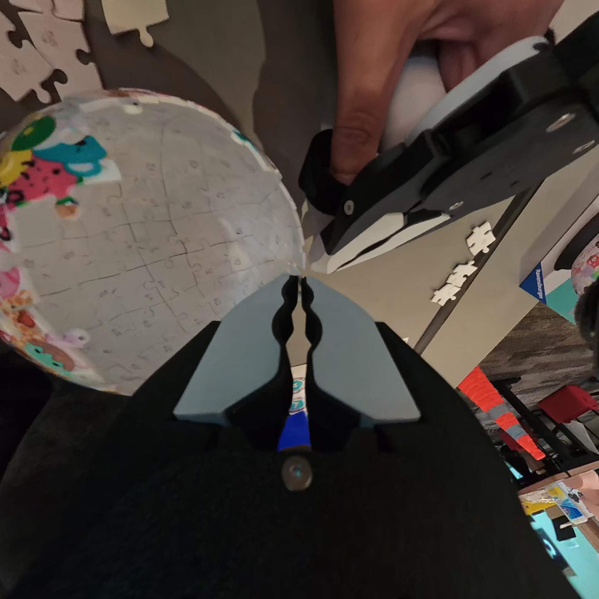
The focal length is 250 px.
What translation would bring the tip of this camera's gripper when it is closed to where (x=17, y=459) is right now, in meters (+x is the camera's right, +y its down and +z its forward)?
(-0.217, 0.134, 0.051)

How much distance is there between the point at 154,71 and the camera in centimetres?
13.1

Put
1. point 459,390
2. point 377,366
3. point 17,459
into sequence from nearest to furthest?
point 377,366 → point 17,459 → point 459,390

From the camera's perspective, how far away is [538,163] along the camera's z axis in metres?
0.10

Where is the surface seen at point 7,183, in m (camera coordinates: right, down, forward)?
(-0.071, -0.028, 0.061)

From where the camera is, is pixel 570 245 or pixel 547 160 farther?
pixel 570 245

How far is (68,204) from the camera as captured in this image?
0.234 feet

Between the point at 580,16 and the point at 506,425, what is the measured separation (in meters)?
1.86

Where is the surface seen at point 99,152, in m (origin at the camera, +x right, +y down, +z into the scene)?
(-0.058, -0.043, 0.073)

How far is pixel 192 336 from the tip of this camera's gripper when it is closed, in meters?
0.07

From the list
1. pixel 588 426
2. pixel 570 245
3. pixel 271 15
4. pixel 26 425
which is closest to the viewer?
pixel 271 15

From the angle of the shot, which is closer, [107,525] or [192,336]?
[107,525]

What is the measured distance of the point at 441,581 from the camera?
38 mm

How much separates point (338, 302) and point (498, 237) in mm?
265

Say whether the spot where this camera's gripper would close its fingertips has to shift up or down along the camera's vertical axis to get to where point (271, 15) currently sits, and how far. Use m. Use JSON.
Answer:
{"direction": "up", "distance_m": 0.135}

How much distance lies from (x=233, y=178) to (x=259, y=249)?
0.152 ft

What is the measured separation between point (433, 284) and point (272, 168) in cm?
25.1

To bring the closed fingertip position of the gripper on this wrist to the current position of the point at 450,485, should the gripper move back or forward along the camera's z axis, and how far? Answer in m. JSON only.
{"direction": "back", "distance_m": 0.092}

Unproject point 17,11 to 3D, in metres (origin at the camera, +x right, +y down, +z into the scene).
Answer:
(-0.122, -0.125, 0.109)

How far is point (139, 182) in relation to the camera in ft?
0.29

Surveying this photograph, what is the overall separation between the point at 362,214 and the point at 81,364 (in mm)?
113

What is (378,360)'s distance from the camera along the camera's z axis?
0.258 ft

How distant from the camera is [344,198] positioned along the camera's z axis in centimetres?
10.6

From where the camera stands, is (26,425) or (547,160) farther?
(26,425)

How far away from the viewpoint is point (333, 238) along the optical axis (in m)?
0.13

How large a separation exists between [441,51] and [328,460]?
15.0cm

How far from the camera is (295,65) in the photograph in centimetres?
14.3
